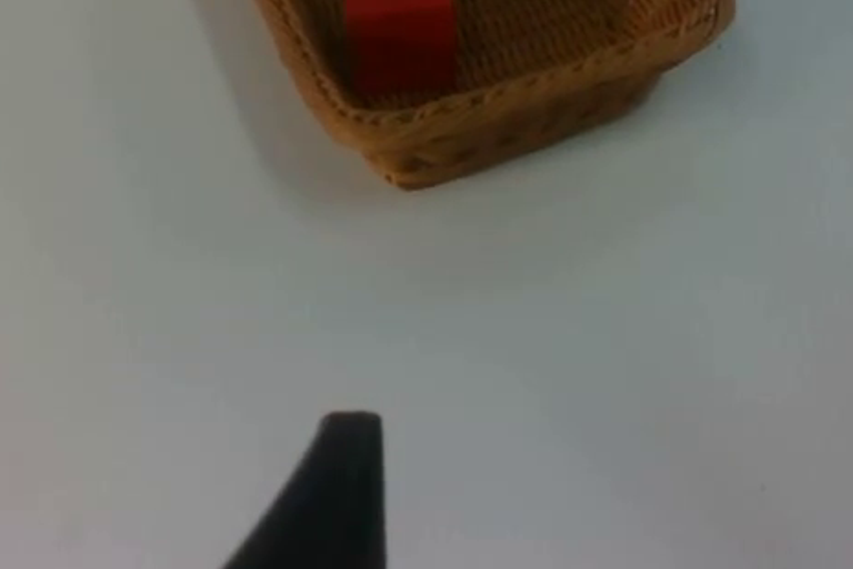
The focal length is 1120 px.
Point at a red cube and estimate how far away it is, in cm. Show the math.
Location: (398, 0)
Edges: (345, 23), (453, 13)
Span in pixels = sqrt((453 - 345)^2 + (23 - 13)^2) = 108 px
Real span ≈ 4.9 cm
Distance from the camera = focal length * real span / span in pixels = 1120 * 4.9 / 108 = 50.8 cm
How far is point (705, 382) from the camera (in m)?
0.447
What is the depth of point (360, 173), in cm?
52.5
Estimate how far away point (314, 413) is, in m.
0.445
